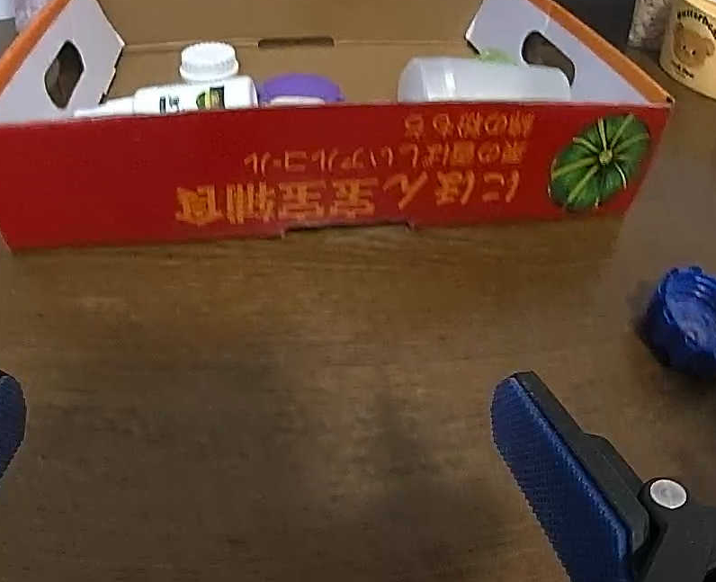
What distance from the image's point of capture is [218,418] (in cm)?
18.1

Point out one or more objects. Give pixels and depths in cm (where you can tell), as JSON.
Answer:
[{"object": "ribbed white cap", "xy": [210, 59], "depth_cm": 33.3}, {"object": "larger pale grey bottle", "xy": [481, 80], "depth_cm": 24.0}, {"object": "purple round lid", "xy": [303, 87]}]

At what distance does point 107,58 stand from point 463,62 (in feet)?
0.80

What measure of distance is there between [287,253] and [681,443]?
187 millimetres

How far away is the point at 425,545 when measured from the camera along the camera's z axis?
0.16 m

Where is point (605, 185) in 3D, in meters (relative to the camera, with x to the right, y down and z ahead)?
(0.128, -0.048, 0.259)

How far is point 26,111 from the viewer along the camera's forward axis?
217 mm

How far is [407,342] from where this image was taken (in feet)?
0.70

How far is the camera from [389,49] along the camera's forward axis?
39.8 centimetres

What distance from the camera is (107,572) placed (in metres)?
0.14

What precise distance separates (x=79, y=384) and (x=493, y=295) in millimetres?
169

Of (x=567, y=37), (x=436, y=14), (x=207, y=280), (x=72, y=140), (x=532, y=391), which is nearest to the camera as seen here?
(x=532, y=391)

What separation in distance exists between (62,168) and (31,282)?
0.06m

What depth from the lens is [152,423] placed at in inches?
6.95

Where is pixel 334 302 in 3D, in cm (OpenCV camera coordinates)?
(-0.9, 0.5, 22.3)

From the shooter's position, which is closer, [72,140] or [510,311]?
[72,140]

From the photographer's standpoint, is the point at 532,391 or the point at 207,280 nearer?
the point at 532,391

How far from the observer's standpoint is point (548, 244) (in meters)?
0.26
